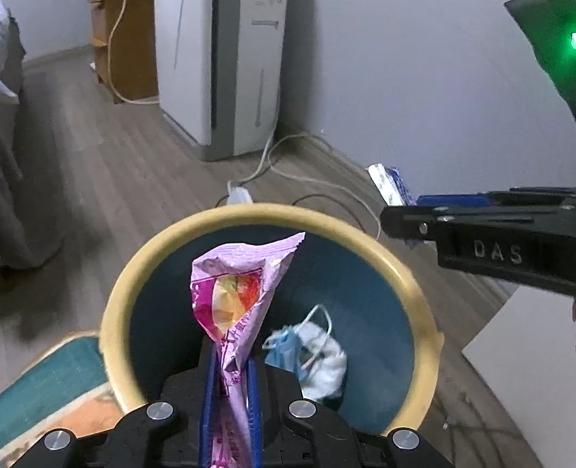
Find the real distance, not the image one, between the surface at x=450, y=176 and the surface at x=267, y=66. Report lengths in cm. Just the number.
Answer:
52.6
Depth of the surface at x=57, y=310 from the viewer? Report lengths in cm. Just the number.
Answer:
47.3
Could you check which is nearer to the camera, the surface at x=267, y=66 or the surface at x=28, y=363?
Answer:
surface at x=28, y=363
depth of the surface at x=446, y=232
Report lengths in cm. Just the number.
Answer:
11.5
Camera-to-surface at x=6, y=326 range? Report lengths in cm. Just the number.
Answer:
42.0
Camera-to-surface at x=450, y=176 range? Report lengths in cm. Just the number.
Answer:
62.4
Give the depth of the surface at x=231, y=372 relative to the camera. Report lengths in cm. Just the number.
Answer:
9.8
